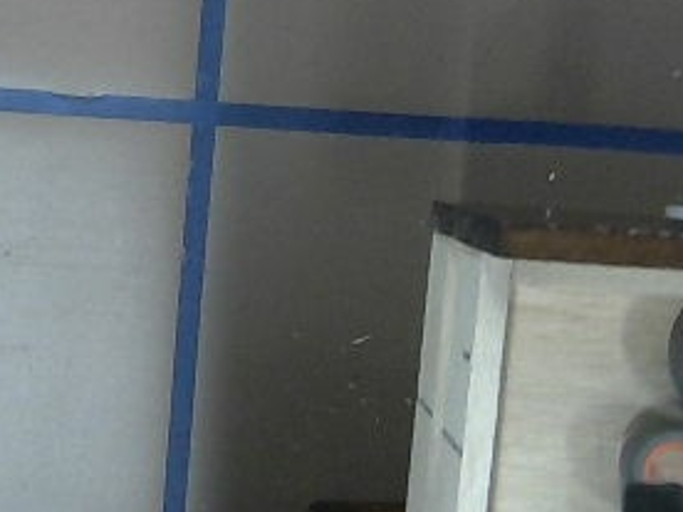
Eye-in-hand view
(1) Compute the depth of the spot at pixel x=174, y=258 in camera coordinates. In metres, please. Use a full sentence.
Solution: Relative to the camera, the spot at pixel x=174, y=258 sits at a depth of 0.482 m.
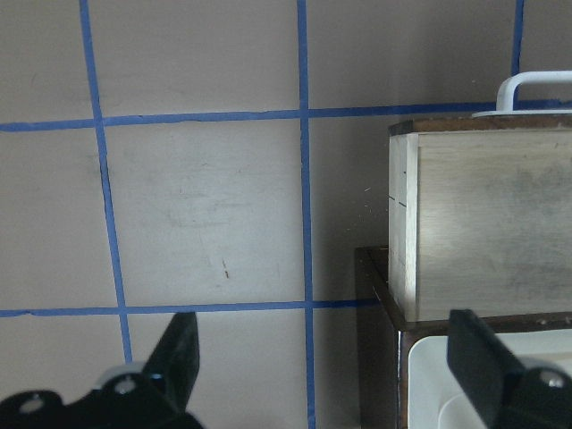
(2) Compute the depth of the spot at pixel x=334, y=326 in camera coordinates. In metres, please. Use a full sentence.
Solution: Relative to the camera, the spot at pixel x=334, y=326 sits at a depth of 0.536 m.
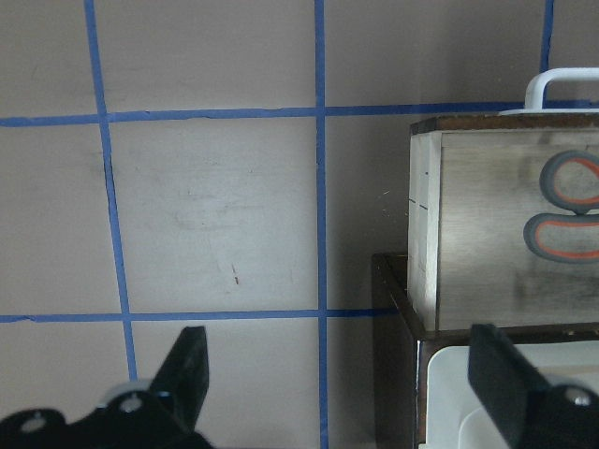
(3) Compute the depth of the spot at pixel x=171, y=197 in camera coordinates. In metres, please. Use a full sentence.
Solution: Relative to the camera, the spot at pixel x=171, y=197 sits at a depth of 0.499 m.
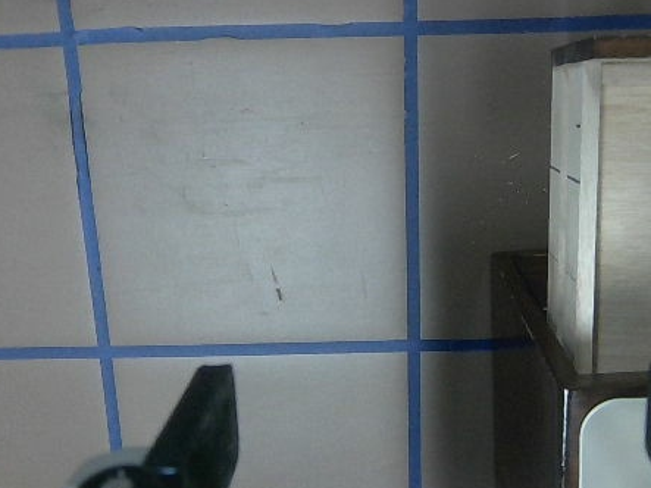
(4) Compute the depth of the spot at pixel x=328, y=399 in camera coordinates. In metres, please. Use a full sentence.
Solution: Relative to the camera, the spot at pixel x=328, y=399 sits at a depth of 0.548 m.
